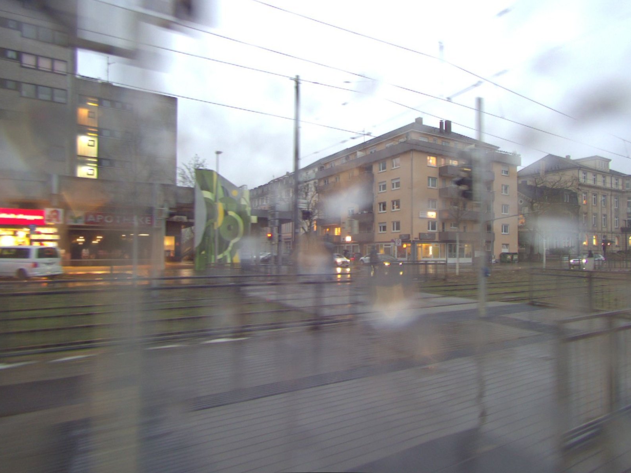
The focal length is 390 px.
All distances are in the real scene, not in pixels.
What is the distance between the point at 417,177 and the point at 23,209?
40209 millimetres

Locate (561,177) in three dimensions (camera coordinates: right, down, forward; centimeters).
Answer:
(4568, -1041, 7072)

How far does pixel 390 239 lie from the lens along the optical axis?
48.9 m

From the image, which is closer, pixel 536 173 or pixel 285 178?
pixel 285 178

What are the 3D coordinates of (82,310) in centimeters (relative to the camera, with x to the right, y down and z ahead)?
(-532, 163, 903)

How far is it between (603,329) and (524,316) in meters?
1.36

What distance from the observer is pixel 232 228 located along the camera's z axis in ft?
113

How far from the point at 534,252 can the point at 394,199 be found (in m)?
28.0

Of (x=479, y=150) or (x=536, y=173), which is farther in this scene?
(x=536, y=173)

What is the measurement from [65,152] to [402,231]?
3790cm

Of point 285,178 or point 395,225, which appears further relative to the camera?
point 395,225

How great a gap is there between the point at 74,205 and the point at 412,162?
3700cm

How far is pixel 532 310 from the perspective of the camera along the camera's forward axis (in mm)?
8625

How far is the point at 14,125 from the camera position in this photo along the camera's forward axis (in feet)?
122

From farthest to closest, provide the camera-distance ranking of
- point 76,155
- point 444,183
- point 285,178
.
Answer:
point 444,183
point 76,155
point 285,178

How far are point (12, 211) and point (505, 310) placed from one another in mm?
32214

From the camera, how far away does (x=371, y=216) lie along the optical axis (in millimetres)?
55673

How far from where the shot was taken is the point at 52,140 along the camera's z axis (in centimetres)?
3872

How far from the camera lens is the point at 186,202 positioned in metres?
34.0

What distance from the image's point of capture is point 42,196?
27.5 metres

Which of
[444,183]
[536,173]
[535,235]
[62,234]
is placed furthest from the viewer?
[536,173]

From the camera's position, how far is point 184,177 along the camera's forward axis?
41731 millimetres

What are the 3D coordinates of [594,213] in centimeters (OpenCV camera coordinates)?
(5290, -413, 7205)
